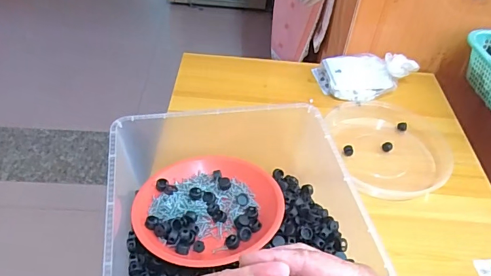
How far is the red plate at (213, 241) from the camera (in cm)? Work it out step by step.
Opposite edges: (130, 211), (284, 211)
Real span ≈ 20.5 cm
Span in the image = 284 - 130 = 154 px
Focal length ≈ 410 px
Depth = focal length · real span / span in the image = 410 · 20.5 / 154 = 54.6 cm
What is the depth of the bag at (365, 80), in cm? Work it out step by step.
Opposite edges: (313, 76), (419, 66)
Real span ≈ 24.2 cm
Span in the image = √((419 - 313)² + (76 - 66)²) = 106 px
Depth = focal length · real span / span in the image = 410 · 24.2 / 106 = 93.6 cm
